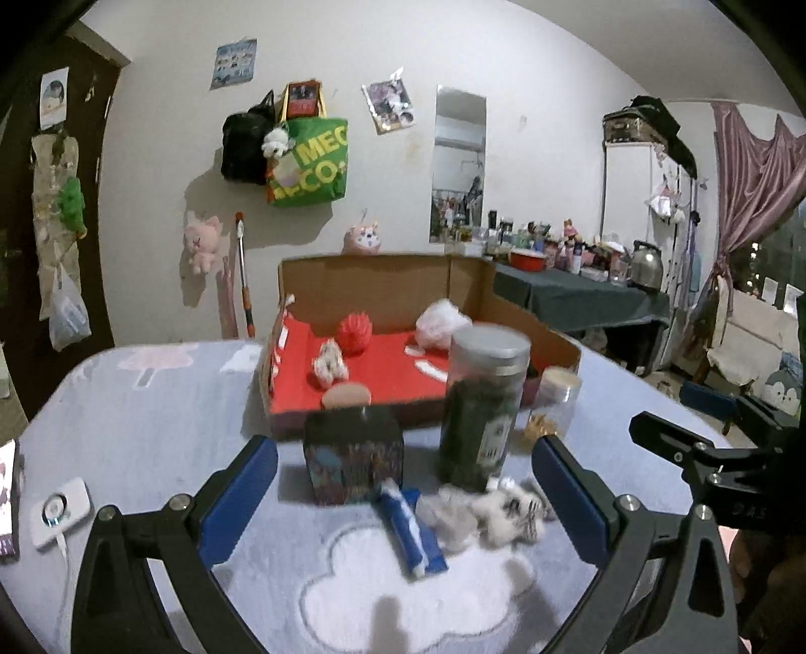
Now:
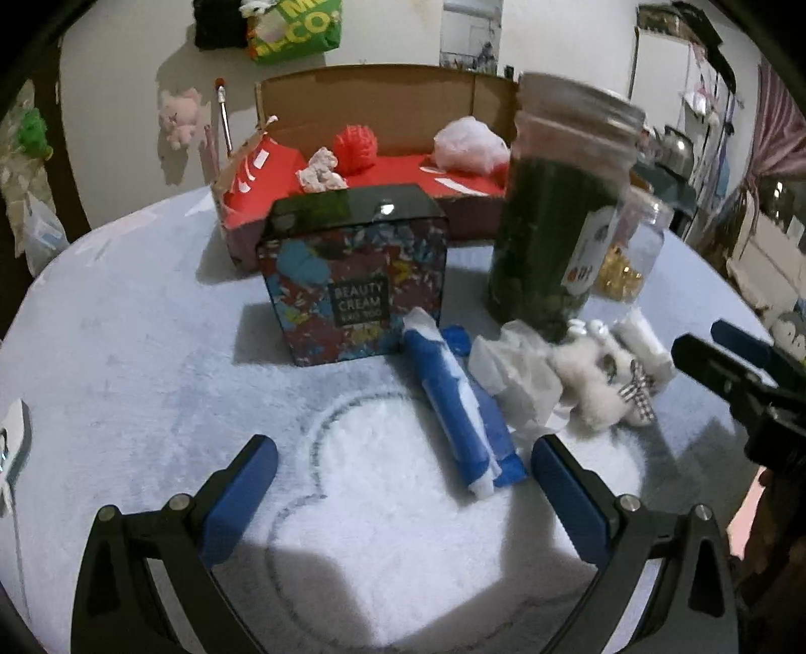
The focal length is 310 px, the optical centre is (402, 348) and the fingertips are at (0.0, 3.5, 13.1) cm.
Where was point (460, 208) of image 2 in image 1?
[421, 407]
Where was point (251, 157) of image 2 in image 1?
[277, 339]
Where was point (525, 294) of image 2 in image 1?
[457, 465]
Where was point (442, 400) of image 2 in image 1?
[400, 529]
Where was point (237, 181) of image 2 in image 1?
[270, 366]
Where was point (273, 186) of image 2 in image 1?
[294, 367]
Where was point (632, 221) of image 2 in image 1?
[547, 396]
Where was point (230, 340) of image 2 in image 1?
[275, 486]
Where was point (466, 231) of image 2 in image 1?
[428, 415]
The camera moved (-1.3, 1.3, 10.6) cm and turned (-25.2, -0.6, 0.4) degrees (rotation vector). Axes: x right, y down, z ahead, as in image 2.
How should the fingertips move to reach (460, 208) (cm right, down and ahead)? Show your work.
Match in image 1: (421, 407)
Lens distortion: too large to triangulate
Depth by eye ≈ 17.6 cm
Right of the camera ≈ 3.6 cm
Down from the camera ≈ -8.8 cm
From the fingertips = (right, down, depth) − fingertips = (3.6, -8.8, 17.6) − (0.0, 3.5, 13.1) = (3.6, -12.3, 4.5) cm
Between the fingers? no
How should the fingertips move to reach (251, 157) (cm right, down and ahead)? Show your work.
Match in image 1: (277, 339)
Lens distortion: too large to triangulate
Depth by eye ≈ 22.0 cm
Right of the camera ≈ -13.9 cm
Down from the camera ≈ -17.7 cm
From the fingertips = (right, down, depth) − fingertips = (-13.9, -17.7, 22.0) − (0.0, 3.5, 13.1) = (-13.9, -21.2, 8.9) cm
Between the fingers? no
